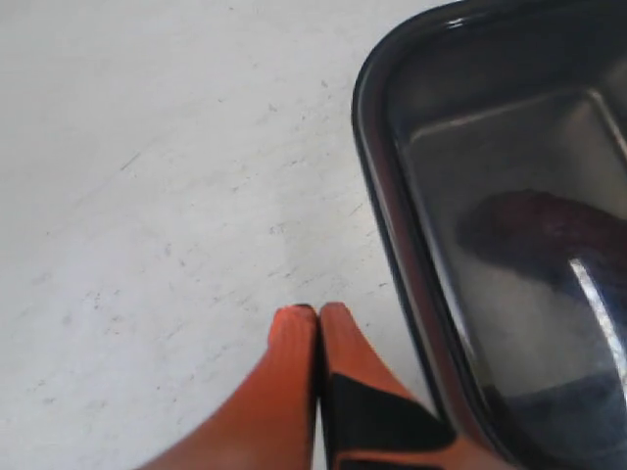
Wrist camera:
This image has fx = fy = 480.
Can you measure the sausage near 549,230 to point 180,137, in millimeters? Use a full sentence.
Measured point to point, the sausage near 549,230 and point 180,137 are 169 mm apart.

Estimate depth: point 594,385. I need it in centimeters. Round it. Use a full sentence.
From the viewpoint of this photo, point 594,385 is 19 cm away.

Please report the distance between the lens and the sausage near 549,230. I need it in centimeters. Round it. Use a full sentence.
The sausage near 549,230 appears at a camera distance of 21 cm.

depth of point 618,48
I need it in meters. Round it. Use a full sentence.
The distance from the camera to point 618,48 is 0.19 m.

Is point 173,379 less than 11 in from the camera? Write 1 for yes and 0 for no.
1

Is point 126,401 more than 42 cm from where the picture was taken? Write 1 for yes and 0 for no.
0

